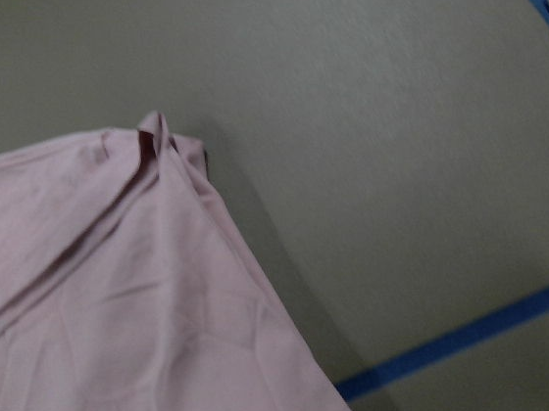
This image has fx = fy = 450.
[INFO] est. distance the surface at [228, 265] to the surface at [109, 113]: 0.130 m
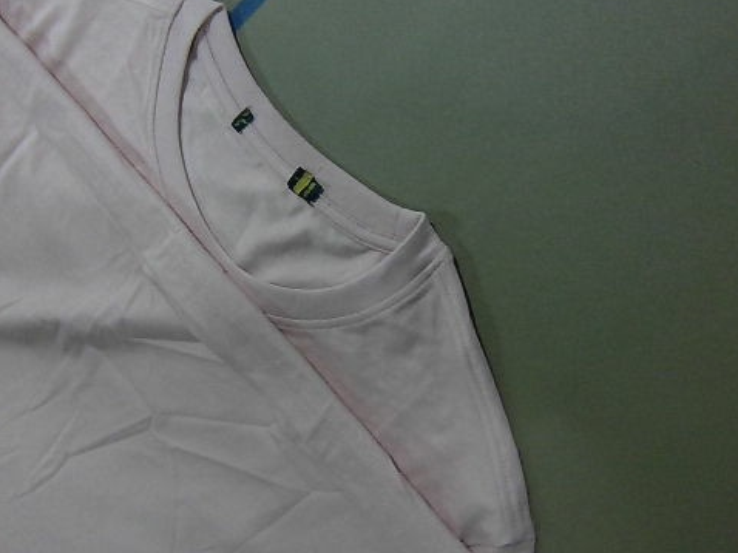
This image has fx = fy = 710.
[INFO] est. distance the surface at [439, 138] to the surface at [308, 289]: 0.099 m
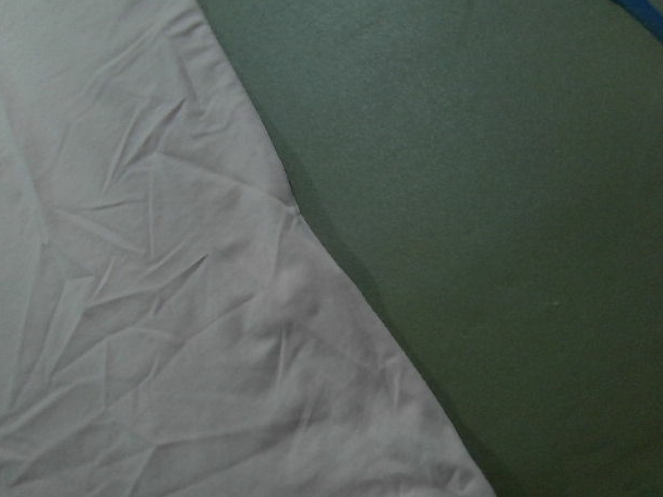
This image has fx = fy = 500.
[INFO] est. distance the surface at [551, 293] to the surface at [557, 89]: 0.078 m
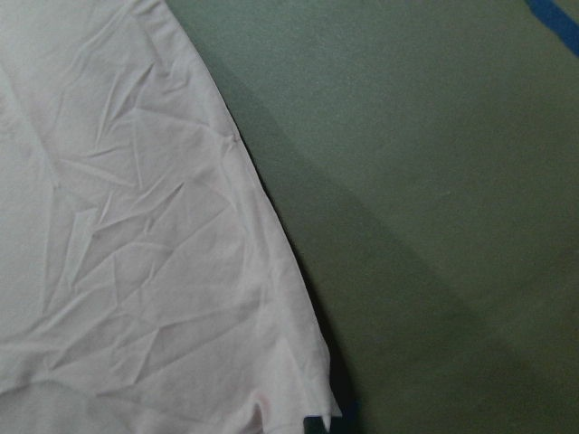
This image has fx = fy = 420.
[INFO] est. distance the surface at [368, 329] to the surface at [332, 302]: 0.021 m
